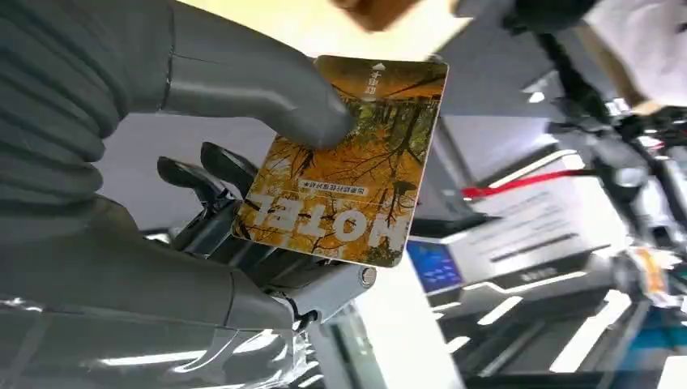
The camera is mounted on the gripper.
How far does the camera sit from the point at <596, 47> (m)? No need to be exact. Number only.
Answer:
2.0
